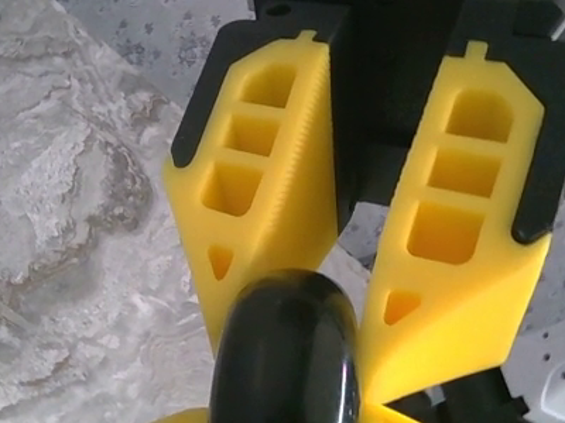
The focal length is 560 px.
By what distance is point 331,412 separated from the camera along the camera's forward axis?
0.07 meters

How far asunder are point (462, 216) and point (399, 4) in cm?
5.7

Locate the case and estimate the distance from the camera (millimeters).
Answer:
[284,347], 71 millimeters

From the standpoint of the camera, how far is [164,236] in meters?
0.49

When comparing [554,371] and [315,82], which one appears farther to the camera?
[554,371]

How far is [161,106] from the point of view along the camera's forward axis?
2.043 ft

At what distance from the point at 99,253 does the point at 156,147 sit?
16.9 centimetres

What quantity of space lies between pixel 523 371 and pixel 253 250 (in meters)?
0.40

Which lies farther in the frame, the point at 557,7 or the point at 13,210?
the point at 13,210

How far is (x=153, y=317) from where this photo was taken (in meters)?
0.43

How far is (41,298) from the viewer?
1.216ft

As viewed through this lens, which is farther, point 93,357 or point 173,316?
point 173,316

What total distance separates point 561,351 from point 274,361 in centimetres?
41.3

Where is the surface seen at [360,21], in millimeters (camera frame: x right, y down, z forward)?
(18, -44, 131)

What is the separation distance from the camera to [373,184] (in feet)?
0.53

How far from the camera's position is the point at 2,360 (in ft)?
1.07

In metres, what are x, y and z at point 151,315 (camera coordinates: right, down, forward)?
(-0.102, 0.081, 0.427)

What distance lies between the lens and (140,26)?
0.69m
